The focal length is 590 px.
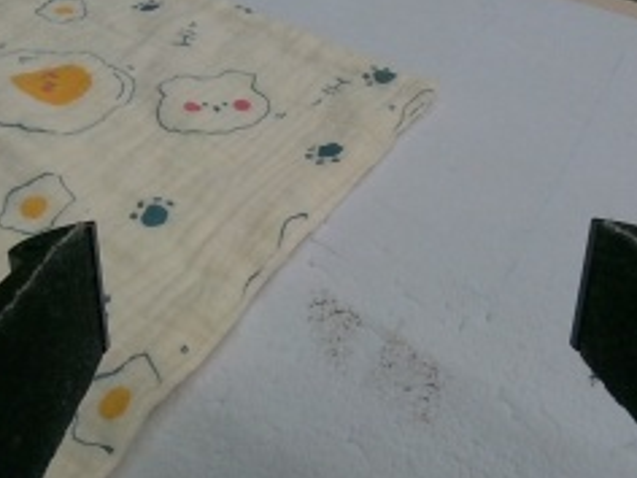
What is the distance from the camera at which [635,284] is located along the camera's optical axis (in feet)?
0.292

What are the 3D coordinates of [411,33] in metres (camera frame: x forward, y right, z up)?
(0.326, 0.051, 0.113)

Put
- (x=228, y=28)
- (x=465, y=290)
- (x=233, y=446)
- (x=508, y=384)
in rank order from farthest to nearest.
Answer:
(x=228, y=28) → (x=465, y=290) → (x=508, y=384) → (x=233, y=446)

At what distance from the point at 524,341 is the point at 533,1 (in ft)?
0.837

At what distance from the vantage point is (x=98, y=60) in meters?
0.288

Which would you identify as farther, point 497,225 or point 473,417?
point 497,225

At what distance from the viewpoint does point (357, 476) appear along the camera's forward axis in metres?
0.158

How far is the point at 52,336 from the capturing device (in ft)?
0.270

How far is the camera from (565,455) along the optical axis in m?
0.168

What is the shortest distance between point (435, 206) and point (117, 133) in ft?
0.453

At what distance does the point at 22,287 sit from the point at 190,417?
10.0 centimetres

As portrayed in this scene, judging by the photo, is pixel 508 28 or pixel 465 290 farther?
pixel 508 28

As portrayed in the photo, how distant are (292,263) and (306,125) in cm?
8.1

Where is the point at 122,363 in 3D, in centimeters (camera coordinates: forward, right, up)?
(17.5, -5.9, -3.8)

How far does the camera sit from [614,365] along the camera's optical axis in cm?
9.5

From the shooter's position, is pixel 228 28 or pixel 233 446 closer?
pixel 233 446

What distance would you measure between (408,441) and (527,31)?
0.259 meters

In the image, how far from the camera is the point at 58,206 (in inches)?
8.53

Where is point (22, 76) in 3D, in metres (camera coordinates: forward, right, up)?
(0.275, -0.144, 0.079)

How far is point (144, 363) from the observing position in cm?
17.5

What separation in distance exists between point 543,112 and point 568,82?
1.33 inches

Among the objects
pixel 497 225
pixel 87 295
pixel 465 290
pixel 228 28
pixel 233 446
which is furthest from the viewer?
pixel 228 28

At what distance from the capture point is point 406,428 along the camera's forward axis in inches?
6.64
